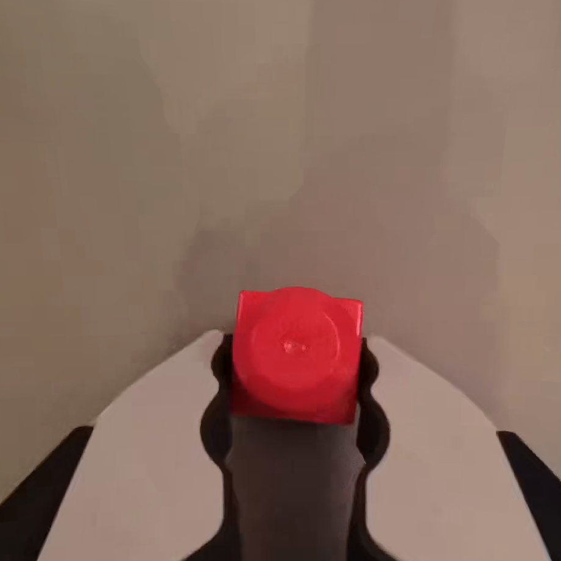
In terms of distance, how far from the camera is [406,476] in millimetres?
78

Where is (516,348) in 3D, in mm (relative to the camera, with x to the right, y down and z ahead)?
(77, 23, 155)

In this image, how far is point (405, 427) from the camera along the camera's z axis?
0.090 metres

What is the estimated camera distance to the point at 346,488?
0.476 feet

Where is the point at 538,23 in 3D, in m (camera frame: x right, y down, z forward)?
(0.089, -0.085, 0.184)

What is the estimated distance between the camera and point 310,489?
0.476 ft

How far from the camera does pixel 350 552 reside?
0.233ft

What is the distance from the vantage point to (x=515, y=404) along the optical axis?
151 mm

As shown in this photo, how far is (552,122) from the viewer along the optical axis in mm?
175

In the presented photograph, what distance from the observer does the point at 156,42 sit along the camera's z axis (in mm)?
186

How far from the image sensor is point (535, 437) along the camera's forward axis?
0.484ft
